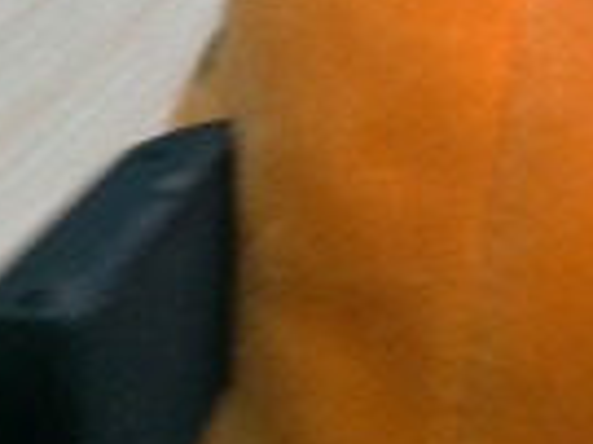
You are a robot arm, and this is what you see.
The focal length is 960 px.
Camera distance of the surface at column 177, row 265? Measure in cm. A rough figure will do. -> The camera is separated from the surface at column 177, row 265 by 8cm.
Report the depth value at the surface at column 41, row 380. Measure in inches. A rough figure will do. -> In this image, the depth of the surface at column 41, row 380 is roughly 3in.
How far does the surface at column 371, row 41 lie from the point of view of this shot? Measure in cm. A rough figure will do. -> The camera is separated from the surface at column 371, row 41 by 8cm.
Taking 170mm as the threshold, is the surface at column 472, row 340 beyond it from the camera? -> nope
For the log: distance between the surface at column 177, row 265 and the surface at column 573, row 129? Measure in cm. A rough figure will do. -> The distance from the surface at column 177, row 265 to the surface at column 573, row 129 is 3cm.
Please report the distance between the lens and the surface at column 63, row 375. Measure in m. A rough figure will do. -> The estimated depth of the surface at column 63, row 375 from the camera is 0.07m.
